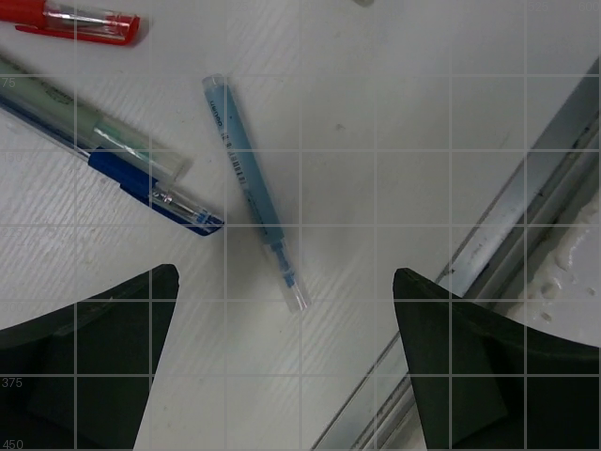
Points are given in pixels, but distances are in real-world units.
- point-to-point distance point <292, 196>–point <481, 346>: 12.0 cm
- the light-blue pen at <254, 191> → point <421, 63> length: 10.1 cm
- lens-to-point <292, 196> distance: 18.2 cm
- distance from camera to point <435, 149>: 18.6 cm
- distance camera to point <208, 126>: 17.0 cm
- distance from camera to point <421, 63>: 17.6 cm
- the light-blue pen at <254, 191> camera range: 17.5 cm
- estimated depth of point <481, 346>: 7.7 cm
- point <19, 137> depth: 16.1 cm
